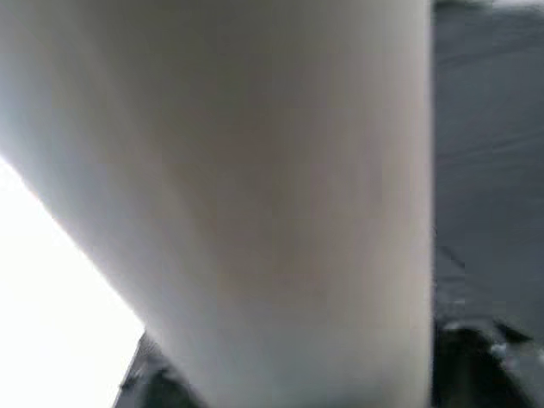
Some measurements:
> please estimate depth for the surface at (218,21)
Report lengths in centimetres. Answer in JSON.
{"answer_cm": 3.7}
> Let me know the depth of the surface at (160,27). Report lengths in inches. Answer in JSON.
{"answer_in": 1.4}
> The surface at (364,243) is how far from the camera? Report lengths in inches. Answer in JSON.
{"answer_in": 2.0}
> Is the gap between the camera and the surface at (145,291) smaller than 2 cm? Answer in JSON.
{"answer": false}
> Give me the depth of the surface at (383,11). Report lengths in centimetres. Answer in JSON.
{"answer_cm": 4.2}
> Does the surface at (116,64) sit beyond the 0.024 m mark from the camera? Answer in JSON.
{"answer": true}
